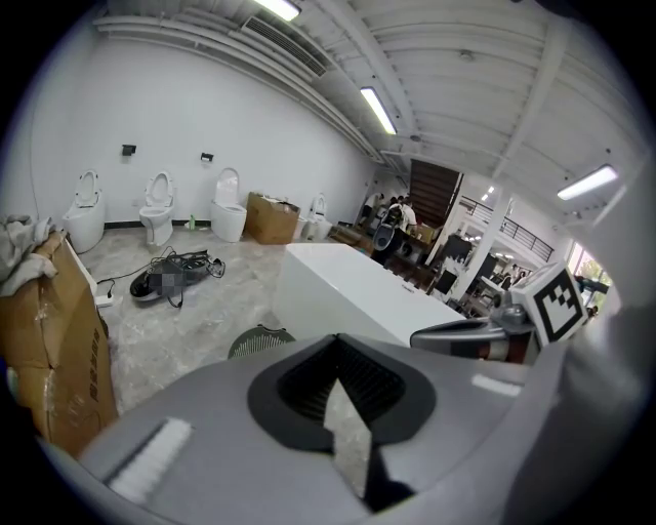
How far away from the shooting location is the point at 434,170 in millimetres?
3043

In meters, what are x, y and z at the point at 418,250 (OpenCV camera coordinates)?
(2.022, -0.248, 3.301)

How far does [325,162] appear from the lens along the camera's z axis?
3026 mm

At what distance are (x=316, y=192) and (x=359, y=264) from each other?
8.644 feet

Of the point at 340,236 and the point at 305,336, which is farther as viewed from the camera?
the point at 340,236

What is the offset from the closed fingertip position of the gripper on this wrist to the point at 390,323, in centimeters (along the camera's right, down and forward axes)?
(29.4, 26.8, 62.9)

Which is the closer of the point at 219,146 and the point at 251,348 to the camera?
the point at 251,348

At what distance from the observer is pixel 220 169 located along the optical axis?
175.7cm

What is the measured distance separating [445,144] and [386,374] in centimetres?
381.4

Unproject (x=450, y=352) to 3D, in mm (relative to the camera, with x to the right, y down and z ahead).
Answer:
(123, 94, 122)

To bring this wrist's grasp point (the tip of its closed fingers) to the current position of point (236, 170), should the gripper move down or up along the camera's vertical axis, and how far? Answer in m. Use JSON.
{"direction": "up", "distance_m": 1.375}

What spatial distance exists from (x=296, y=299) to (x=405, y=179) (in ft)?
18.615

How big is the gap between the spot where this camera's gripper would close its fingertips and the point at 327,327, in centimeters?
71.5

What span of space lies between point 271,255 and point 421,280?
2.916 m

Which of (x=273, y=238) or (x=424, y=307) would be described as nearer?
(x=424, y=307)

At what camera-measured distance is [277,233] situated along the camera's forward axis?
2232mm

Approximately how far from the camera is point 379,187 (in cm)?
511.5

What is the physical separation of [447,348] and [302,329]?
0.896 m

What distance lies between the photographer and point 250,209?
2258 mm

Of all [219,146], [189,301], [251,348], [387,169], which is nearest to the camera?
[251,348]

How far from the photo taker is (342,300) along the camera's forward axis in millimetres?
686

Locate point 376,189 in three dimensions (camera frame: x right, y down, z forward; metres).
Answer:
(1.595, -2.551, 5.045)

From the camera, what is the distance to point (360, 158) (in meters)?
3.717

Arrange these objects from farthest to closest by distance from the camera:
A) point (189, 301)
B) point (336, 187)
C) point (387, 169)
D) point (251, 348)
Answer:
point (387, 169)
point (336, 187)
point (189, 301)
point (251, 348)

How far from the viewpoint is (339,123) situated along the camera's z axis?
2.392 meters

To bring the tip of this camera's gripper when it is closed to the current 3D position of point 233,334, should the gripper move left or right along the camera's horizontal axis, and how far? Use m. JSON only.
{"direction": "left", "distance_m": 0.630}

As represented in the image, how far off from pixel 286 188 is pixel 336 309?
2731 mm
